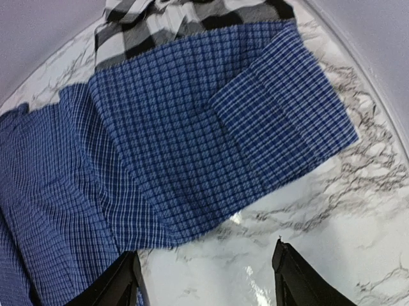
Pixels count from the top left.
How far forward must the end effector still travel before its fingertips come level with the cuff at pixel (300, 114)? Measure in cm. 11.5
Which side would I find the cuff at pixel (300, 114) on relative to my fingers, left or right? right
